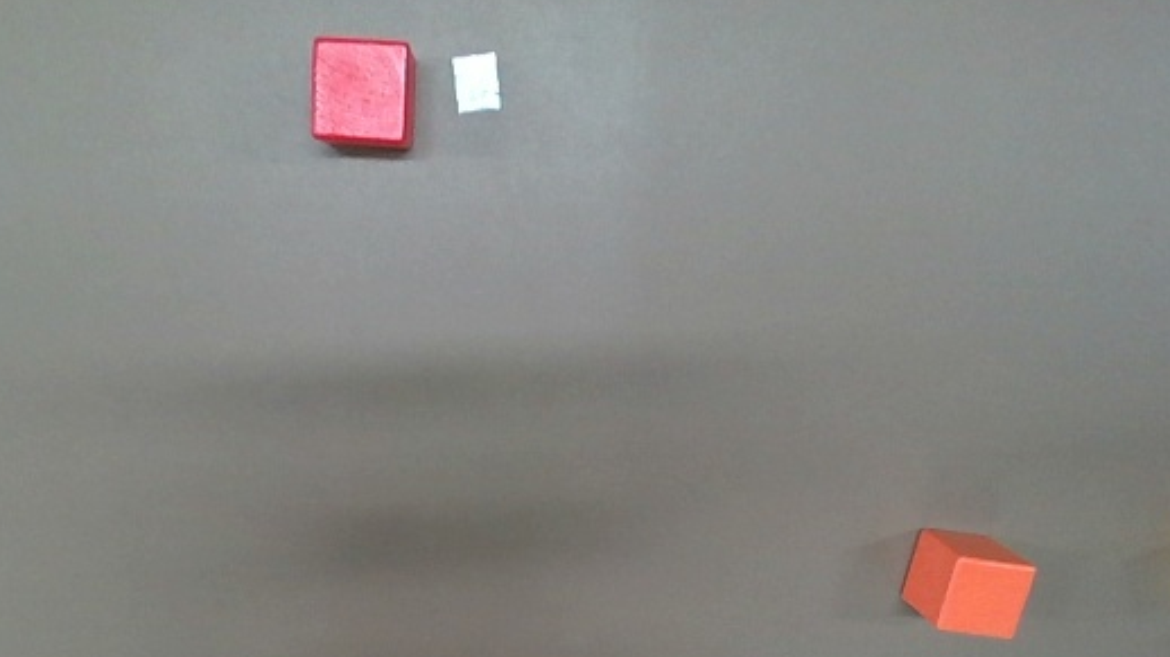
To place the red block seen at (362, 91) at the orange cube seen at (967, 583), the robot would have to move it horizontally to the right in the image.
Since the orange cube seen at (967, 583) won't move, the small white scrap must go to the right in the image to meet it.
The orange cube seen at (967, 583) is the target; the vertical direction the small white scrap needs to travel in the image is down.
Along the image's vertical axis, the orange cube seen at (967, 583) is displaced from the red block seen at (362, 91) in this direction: down.
